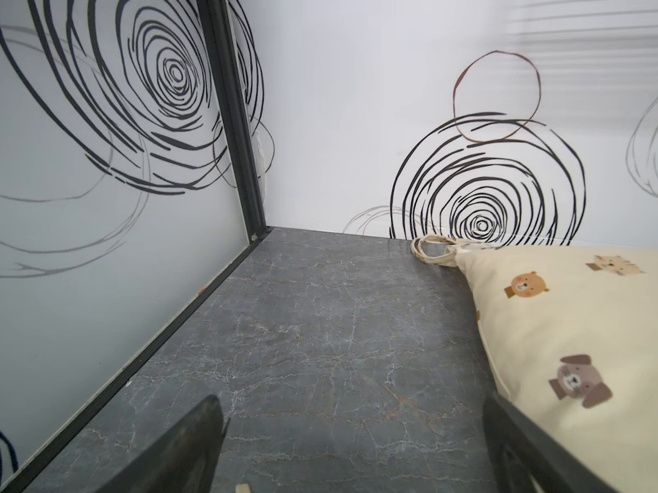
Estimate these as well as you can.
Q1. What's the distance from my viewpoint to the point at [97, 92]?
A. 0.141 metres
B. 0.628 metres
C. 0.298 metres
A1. C

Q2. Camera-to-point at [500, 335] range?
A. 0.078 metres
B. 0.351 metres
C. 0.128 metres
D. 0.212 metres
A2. D

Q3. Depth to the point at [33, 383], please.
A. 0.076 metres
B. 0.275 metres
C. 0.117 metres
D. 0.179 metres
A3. B

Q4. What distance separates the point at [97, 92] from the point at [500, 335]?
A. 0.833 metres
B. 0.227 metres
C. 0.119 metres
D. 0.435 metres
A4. D

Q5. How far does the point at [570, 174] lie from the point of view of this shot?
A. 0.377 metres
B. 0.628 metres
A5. A

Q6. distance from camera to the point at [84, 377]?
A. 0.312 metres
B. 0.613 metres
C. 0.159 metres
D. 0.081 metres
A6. A

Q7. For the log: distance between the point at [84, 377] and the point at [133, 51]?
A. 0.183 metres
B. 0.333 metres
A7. B

